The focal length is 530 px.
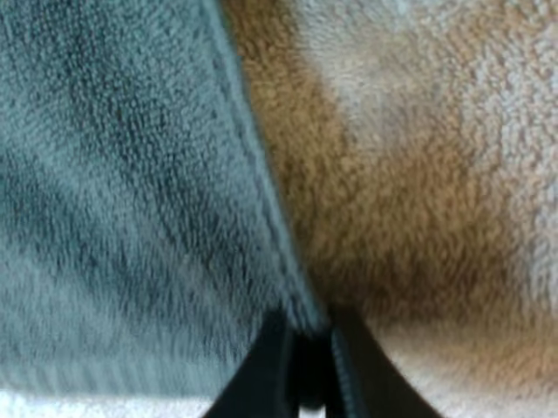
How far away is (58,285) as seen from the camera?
0.156 m

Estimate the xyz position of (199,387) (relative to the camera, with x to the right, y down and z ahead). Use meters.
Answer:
(-0.024, 0.048, 0.150)

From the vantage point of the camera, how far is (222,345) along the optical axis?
0.473ft

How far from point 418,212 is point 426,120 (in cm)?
2.2

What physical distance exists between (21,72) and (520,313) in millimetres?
141

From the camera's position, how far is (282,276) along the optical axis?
0.131 meters

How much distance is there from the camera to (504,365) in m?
0.132

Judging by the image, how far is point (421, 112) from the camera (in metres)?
0.125

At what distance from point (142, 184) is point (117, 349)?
2.03 inches

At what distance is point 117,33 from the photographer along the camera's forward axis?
0.132m

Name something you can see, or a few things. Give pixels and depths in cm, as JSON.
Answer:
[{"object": "towel", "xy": [132, 192], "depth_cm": 14.1}]

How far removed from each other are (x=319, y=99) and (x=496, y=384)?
0.275 ft

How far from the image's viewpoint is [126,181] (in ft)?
0.462

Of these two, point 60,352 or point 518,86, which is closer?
point 518,86

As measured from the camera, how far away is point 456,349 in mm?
135

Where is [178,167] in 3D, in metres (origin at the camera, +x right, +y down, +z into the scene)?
(-0.027, -0.013, 0.136)
